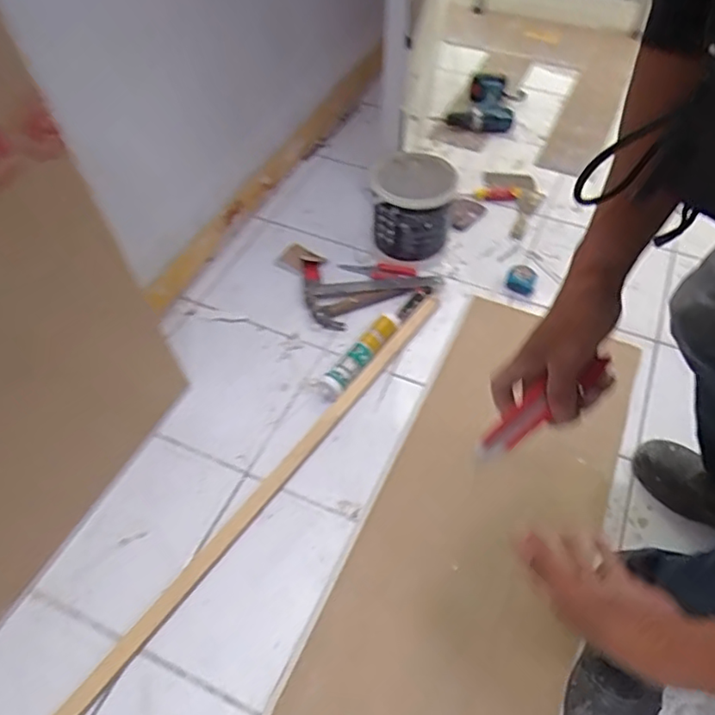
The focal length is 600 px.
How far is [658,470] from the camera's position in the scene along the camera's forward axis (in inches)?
39.68

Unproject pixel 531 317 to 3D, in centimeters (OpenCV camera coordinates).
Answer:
(36.9, -8.5, 126.5)

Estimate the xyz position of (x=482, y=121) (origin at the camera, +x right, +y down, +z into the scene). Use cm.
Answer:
(36.7, -68.9, 174.2)

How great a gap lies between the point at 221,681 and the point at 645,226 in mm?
772

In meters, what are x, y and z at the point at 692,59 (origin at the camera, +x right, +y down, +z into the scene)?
(0.252, -0.225, 0.449)

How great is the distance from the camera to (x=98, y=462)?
1122 mm

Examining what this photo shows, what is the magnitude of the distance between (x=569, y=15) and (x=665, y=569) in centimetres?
190.2

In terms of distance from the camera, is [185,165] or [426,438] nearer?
[185,165]

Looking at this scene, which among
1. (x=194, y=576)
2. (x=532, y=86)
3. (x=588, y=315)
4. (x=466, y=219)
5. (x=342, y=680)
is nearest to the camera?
(x=588, y=315)

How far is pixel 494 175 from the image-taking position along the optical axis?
156.4 cm

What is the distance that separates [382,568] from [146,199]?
67.5cm

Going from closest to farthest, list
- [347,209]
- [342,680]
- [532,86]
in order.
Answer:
[342,680] < [347,209] < [532,86]

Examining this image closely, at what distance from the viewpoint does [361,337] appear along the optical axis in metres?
1.219

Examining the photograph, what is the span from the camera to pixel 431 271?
4.389 feet

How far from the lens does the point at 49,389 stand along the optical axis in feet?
3.115

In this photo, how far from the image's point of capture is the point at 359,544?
947 mm

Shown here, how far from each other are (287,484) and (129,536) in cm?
25.9

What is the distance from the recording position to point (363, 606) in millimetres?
886

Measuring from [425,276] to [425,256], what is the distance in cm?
4.4

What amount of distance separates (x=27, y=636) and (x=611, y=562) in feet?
2.581

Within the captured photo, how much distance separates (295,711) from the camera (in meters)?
0.794

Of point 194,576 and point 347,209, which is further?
point 347,209

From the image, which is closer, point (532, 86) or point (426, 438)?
point (426, 438)
